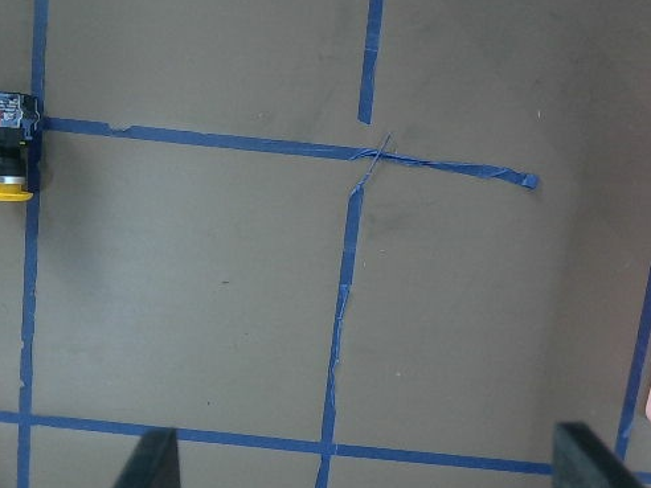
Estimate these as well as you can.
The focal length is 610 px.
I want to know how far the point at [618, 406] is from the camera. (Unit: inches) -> 19.4 in
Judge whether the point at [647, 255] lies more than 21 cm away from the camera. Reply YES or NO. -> YES
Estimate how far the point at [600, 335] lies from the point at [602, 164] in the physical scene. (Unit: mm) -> 132 mm
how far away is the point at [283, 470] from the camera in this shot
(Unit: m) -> 0.500 m
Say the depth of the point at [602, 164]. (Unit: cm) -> 45.6 cm
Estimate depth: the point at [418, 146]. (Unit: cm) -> 45.3 cm
